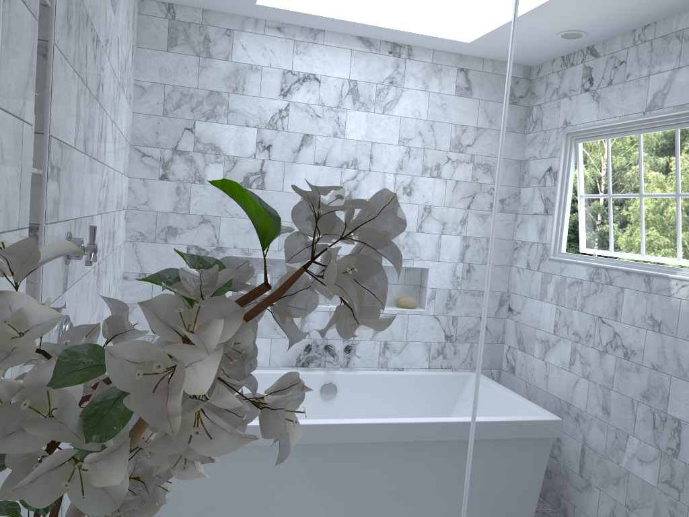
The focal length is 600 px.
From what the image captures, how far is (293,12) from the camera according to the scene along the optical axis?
5.68 meters

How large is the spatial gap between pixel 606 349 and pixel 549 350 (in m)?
0.46

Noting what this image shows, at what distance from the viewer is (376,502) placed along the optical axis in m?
3.68

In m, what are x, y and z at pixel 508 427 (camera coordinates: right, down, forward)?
(1.06, 1.09, 3.86)

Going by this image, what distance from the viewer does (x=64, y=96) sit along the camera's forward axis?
163 inches

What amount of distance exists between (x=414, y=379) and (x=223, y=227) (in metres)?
2.14

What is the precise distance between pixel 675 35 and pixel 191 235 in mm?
4350

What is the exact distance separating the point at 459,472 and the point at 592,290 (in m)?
1.72

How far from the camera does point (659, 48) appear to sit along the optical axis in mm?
4847

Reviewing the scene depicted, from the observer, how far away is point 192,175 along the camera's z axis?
548 cm

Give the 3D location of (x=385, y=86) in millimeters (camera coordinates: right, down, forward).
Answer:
(391, -1650, 5727)

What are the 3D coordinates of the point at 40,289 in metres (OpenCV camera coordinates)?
(-1.89, 0.19, 3.71)

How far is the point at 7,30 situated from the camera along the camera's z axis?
151 inches

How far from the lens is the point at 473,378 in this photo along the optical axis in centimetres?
470

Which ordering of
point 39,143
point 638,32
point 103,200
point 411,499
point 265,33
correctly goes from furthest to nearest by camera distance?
point 265,33, point 638,32, point 103,200, point 39,143, point 411,499

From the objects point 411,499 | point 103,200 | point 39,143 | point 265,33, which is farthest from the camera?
point 265,33

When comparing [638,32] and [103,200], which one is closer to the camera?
[103,200]

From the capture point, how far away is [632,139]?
4821 millimetres

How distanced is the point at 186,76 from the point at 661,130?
4.17m

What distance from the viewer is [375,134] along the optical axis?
221 inches

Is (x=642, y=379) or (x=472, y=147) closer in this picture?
(x=642, y=379)

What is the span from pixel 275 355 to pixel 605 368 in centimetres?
249

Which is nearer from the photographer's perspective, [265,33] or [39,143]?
[39,143]
